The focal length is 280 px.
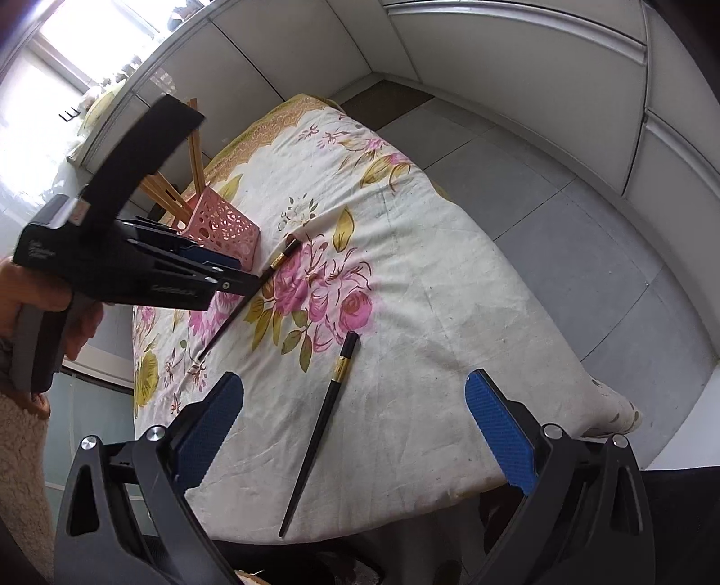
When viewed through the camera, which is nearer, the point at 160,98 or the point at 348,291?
the point at 160,98

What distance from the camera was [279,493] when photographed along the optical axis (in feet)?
0.627

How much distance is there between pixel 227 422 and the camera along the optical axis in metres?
0.091

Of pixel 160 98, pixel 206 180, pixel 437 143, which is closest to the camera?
pixel 160 98

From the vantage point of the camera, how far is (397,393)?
0.605 ft

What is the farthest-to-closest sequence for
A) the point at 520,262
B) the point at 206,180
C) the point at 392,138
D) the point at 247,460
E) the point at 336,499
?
the point at 392,138 > the point at 206,180 > the point at 520,262 > the point at 247,460 > the point at 336,499

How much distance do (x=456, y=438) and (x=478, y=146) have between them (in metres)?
0.742

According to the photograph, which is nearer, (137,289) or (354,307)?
(137,289)

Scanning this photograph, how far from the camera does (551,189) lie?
48.4 cm

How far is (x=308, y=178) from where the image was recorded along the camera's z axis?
34.6 cm

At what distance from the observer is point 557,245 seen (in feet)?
1.453

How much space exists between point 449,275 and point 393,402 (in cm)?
10.1

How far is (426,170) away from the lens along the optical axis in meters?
0.672

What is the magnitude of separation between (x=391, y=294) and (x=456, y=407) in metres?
0.101

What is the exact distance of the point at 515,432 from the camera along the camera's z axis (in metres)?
0.068

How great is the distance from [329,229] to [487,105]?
2.066 ft

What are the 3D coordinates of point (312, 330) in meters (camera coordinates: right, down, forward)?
(-0.037, 0.029, 0.243)

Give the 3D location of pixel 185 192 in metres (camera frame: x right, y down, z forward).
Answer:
(-0.440, -0.274, 0.588)

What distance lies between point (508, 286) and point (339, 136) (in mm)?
323

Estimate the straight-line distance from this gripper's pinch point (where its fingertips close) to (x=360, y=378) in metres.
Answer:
0.078

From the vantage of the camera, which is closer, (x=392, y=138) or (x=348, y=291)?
(x=348, y=291)

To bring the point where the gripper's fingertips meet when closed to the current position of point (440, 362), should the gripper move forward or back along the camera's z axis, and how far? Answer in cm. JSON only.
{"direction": "forward", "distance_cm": 4.8}

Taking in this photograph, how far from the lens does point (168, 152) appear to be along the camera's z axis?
99 mm

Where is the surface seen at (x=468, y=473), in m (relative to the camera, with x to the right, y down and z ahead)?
(0.071, 0.110, 0.138)

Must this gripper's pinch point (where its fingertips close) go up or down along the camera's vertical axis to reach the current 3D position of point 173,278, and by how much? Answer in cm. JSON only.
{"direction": "up", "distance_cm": 4.6}

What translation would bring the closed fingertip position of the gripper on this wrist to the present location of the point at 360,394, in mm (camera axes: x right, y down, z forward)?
(3, 35, 69)

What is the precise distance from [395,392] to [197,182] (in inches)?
11.93
